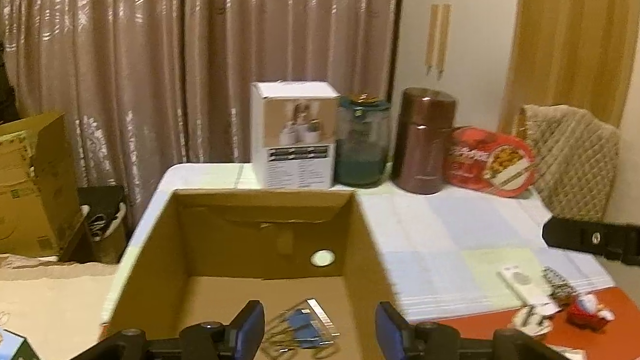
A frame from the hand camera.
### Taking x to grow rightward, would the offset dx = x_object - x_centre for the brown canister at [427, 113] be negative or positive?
Positive

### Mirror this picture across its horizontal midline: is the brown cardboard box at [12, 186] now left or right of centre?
Left

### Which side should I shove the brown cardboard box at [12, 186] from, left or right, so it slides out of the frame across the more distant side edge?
Left

